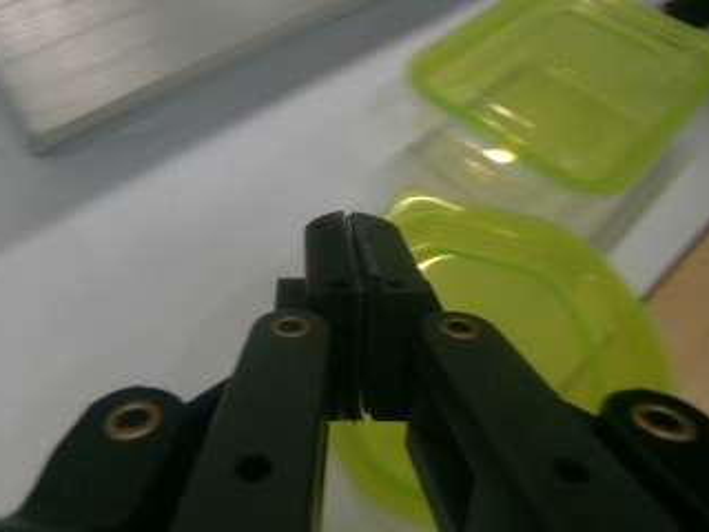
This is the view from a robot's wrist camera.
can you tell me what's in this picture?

a black gripper is pointing over a white surface with two green-lidded containers, one round and one squarish, and a flat silvery panel in the corner.

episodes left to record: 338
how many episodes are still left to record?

338 episodes

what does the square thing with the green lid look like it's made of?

it looks like it's made of plastic.

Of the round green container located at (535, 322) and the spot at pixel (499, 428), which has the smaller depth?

The spot at pixel (499, 428) is closer.

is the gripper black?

yes, the gripper is black.

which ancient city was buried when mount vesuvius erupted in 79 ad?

pompeii was buried by the eruption, along with nearby herculaneum.

